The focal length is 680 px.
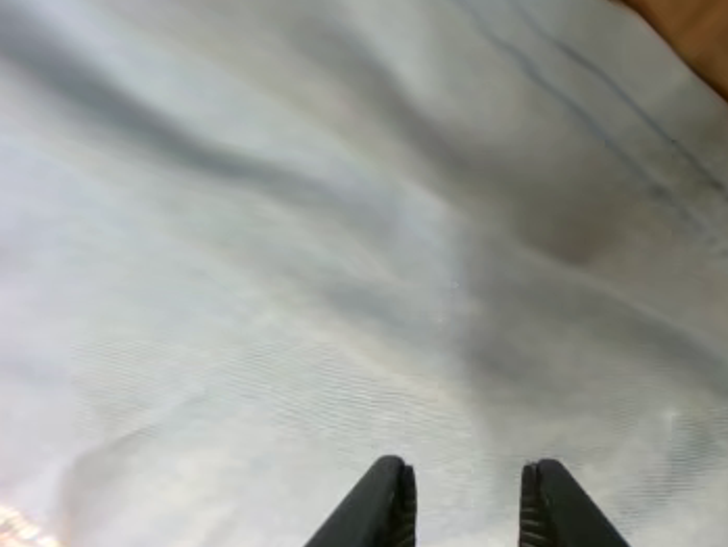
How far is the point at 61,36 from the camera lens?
0.414 feet

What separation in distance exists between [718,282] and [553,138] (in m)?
0.039

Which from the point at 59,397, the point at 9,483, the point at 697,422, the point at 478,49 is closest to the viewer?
the point at 478,49

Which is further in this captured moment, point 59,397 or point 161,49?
point 59,397

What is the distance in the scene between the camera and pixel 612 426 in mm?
134

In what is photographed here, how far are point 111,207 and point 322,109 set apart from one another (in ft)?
0.178

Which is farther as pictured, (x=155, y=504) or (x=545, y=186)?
(x=155, y=504)

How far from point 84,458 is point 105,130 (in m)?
0.107

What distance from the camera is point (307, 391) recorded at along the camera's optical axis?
0.516 ft

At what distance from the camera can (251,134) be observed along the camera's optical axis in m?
0.124

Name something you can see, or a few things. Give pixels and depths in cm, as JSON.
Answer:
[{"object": "blue fabric", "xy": [180, 186], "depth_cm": 13.6}]

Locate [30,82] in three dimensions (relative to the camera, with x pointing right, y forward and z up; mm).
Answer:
(-61, 135, 36)

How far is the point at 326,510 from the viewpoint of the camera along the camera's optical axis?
18.0 centimetres

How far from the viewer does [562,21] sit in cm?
9.5

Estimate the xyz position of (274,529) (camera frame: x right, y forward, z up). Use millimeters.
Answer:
(-23, 192, -69)

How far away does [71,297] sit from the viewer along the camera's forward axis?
16.5 centimetres

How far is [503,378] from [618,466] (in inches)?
1.26

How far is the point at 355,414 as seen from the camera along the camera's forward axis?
15.6 cm
